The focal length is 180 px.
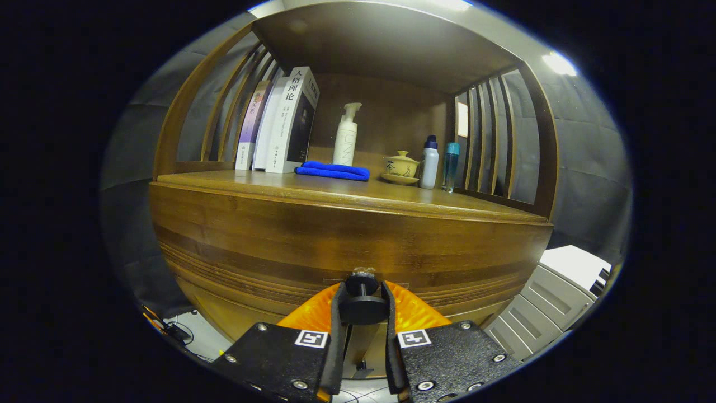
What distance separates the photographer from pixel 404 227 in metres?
0.134

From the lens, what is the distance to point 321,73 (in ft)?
1.296

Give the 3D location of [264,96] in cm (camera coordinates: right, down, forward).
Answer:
(-20.2, -26.7, 26.9)

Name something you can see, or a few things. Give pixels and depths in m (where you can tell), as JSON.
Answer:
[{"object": "wooden worktop", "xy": [346, 193]}, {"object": "tall white-spined book", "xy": [291, 120], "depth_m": 0.276}, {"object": "white pump bottle", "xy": [345, 140], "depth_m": 0.359}]

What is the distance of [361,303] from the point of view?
4.22 inches

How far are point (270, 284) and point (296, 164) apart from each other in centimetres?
30.7

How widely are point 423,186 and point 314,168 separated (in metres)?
0.237

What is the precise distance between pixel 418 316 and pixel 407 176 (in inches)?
13.22

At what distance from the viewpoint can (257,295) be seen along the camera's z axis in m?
0.139

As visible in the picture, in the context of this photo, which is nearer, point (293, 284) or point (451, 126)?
point (293, 284)

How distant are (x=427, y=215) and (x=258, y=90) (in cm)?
41.8

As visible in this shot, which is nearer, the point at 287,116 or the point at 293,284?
the point at 293,284

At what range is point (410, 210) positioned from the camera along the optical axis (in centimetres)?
13.3

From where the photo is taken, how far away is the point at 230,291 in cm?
13.7

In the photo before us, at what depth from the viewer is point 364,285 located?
135 millimetres

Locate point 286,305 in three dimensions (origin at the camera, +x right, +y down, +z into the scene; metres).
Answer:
(-0.073, 0.106, 0.142)

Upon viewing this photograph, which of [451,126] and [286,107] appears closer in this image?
[286,107]

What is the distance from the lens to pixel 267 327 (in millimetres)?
61
